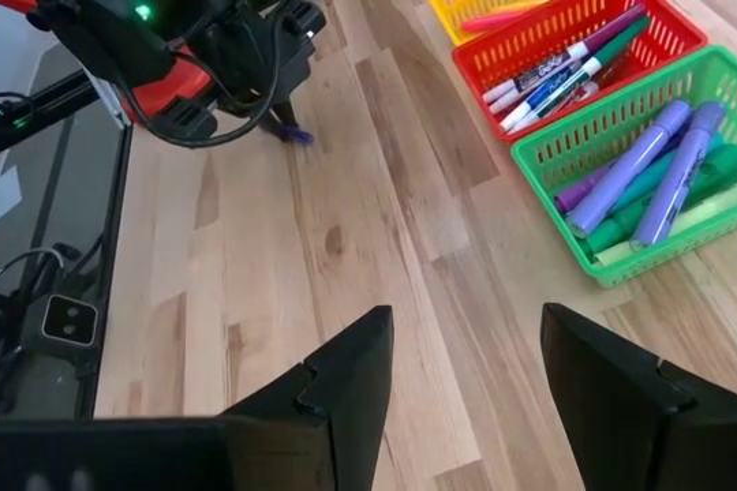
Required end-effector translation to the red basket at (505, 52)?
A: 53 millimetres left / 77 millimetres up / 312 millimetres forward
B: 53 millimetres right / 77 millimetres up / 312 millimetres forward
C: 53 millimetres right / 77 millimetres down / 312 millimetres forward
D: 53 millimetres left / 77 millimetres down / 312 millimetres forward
B: 53 millimetres right / 77 millimetres up / 312 millimetres forward
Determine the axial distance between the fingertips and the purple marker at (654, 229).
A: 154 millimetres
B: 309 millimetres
A: 154 millimetres
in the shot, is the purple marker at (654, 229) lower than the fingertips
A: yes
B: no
B: no
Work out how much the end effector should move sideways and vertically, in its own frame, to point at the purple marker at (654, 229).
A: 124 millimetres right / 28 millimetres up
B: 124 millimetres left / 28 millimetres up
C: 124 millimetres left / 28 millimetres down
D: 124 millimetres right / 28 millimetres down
D: 124 millimetres right / 28 millimetres down
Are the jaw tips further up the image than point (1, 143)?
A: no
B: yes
A: no
